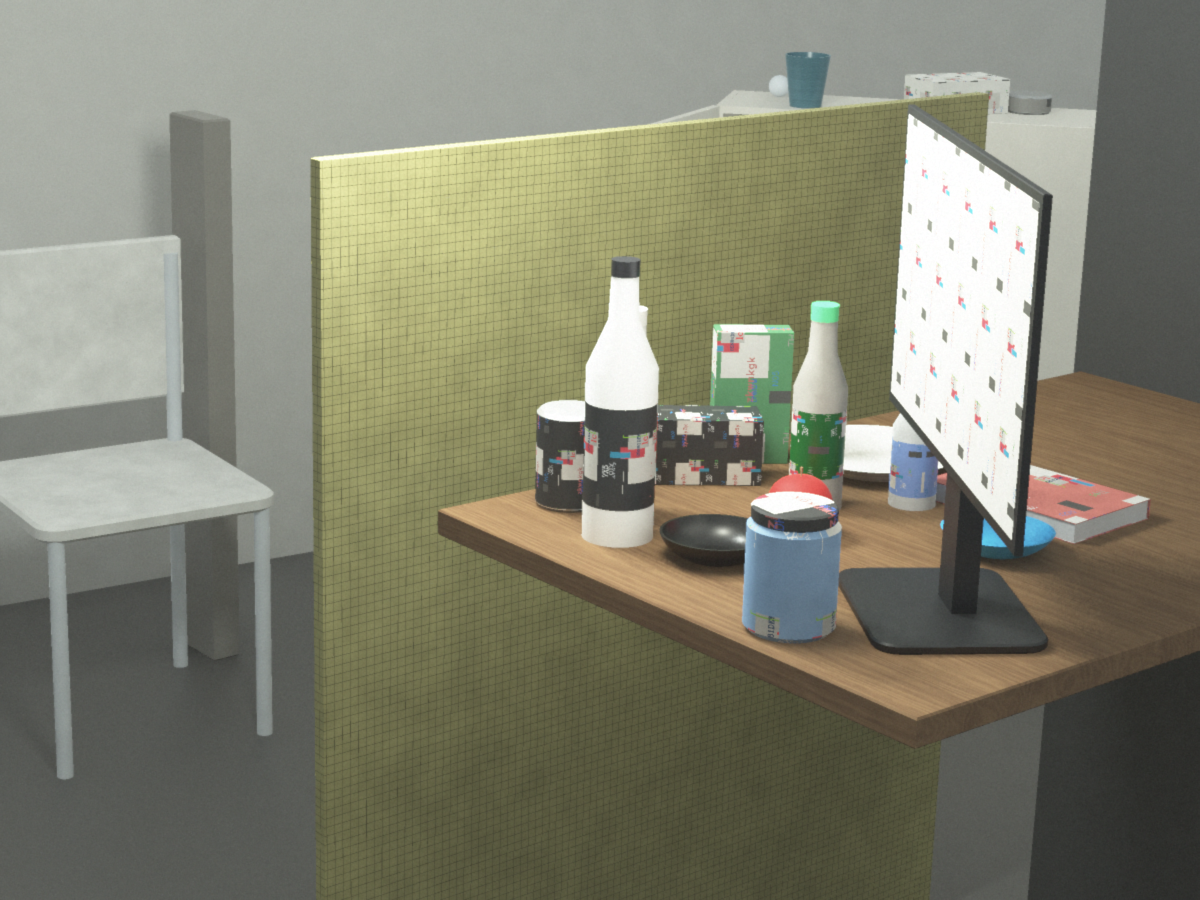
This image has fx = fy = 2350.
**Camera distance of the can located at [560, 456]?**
256 cm

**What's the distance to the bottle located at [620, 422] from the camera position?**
243 cm

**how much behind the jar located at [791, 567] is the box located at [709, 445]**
49 cm

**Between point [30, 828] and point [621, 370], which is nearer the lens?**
point [621, 370]

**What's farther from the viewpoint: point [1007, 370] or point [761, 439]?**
point [761, 439]

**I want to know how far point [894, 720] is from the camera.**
207 cm

